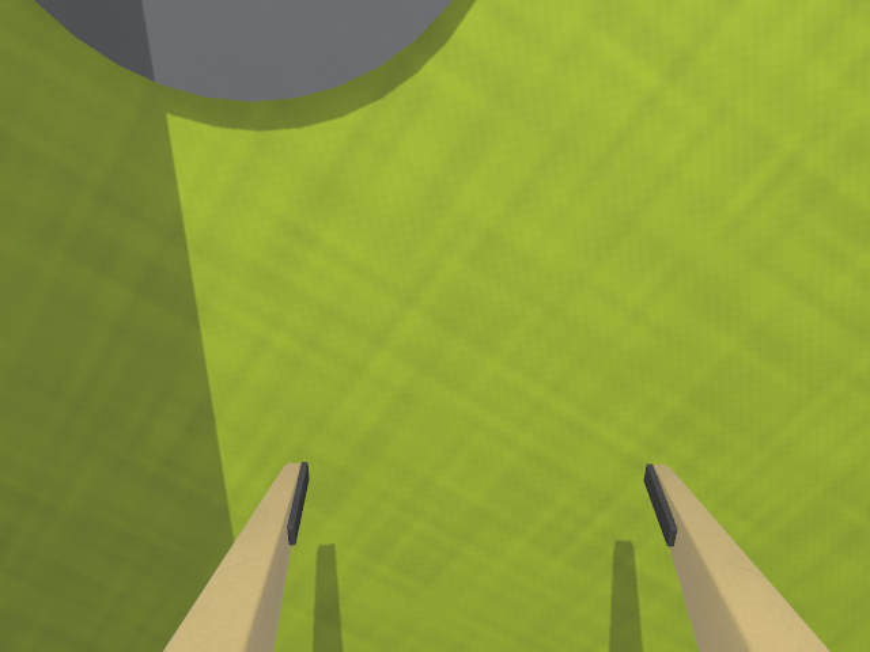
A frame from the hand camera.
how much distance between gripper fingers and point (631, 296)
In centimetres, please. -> 4.9 centimeters
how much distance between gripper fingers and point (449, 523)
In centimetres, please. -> 4.3 centimeters
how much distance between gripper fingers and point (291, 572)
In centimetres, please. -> 7.4 centimeters
